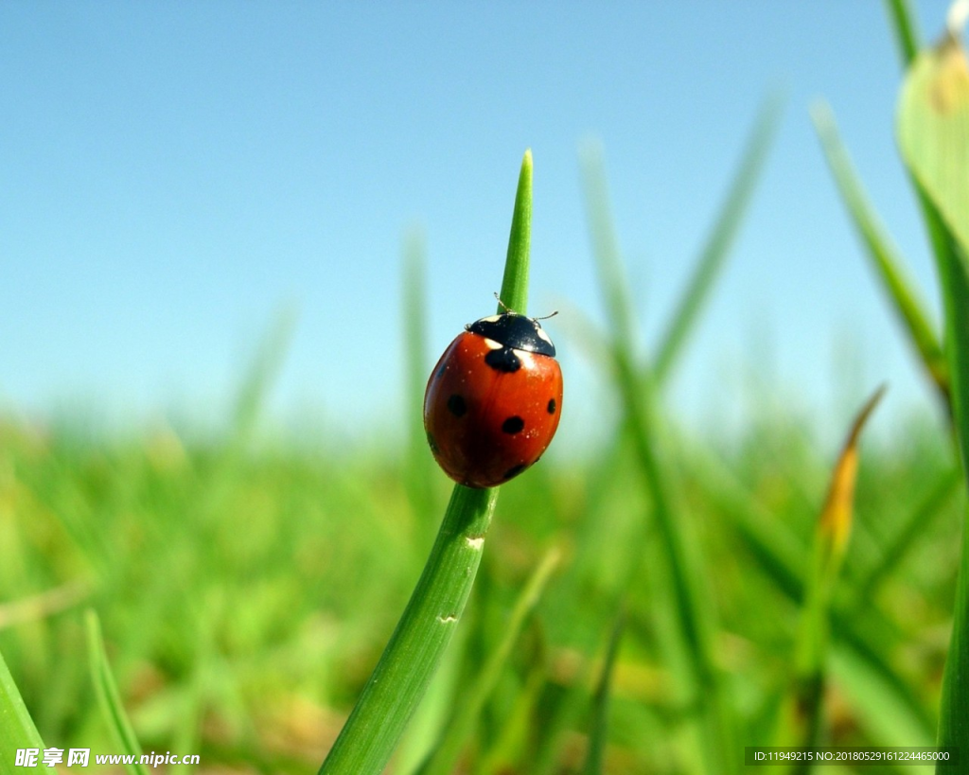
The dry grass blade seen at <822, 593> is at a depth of 2.7 in.
